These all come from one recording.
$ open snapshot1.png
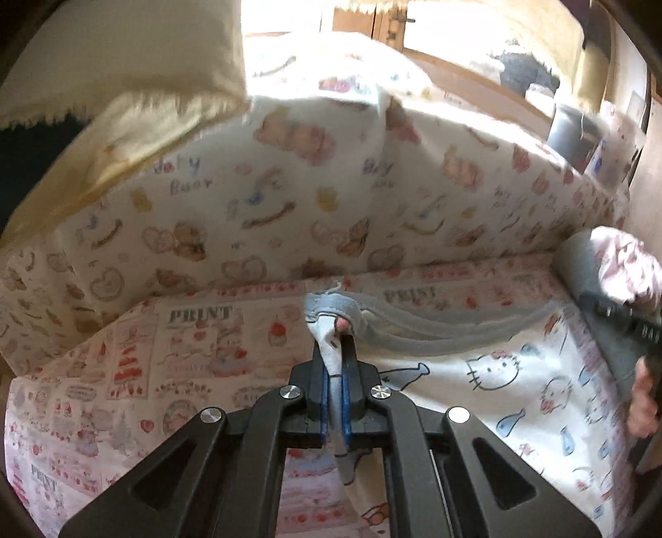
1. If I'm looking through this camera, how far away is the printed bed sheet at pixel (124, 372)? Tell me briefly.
13.2 cm or so.
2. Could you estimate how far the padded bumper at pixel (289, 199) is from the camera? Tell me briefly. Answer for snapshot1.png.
The camera is 15.6 cm from the padded bumper at pixel (289, 199).
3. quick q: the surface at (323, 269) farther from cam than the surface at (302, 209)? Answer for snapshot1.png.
Yes.
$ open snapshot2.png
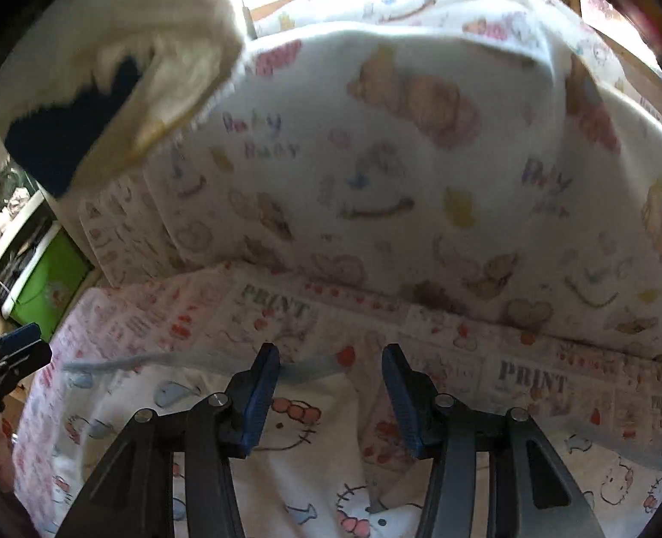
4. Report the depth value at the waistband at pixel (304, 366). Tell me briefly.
Looks like 14.3 cm.
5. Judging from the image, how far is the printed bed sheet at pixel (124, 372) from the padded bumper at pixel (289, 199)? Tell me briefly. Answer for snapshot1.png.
Roughly 17.7 cm in a straight line.
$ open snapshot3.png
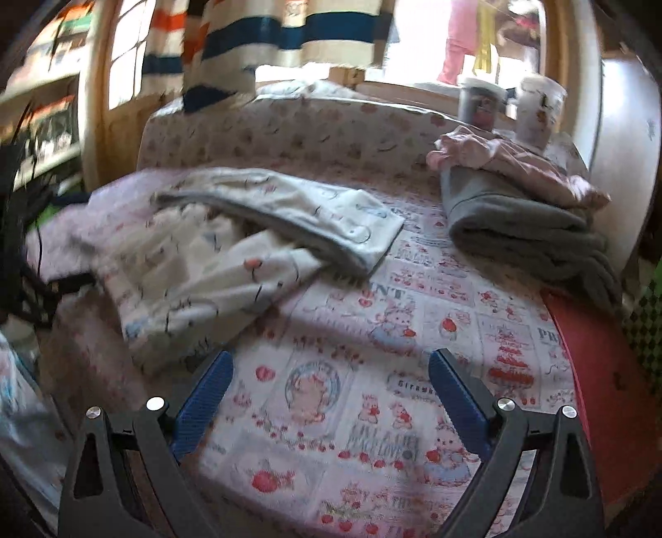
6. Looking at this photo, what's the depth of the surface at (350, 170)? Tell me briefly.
The depth is 46.0 cm.
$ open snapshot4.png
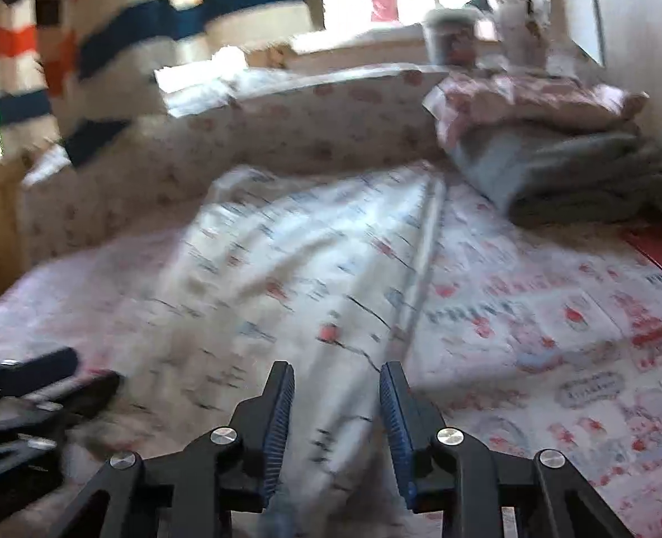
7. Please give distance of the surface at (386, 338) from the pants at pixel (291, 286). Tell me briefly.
roughly 7.6 cm
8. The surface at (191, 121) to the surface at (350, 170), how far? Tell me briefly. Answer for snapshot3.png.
The distance is about 45.2 cm.
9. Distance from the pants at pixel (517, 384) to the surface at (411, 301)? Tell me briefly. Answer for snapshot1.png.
Roughly 12.0 cm.
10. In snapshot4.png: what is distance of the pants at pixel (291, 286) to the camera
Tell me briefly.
21.3 cm or so.
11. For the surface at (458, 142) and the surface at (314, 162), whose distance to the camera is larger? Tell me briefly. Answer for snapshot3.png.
My answer is the surface at (314, 162).
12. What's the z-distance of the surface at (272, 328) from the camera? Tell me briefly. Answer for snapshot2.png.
Its depth is about 16.3 cm.
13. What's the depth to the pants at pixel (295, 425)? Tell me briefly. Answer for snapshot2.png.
Maybe 11.9 cm.
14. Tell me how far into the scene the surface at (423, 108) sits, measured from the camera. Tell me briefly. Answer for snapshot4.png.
It's roughly 45.4 cm from the lens.
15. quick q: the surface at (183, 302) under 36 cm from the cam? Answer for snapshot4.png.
Yes.
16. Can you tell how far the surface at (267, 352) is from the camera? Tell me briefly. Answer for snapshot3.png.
It's about 13.9 cm away.
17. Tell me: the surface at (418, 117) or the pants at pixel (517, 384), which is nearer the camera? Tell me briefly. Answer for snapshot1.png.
the surface at (418, 117)
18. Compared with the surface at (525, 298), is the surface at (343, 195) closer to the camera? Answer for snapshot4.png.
No.
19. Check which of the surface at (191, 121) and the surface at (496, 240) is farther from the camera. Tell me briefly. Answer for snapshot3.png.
The surface at (191, 121) is further.
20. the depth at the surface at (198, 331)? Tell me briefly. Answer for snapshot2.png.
17.3 cm or so.
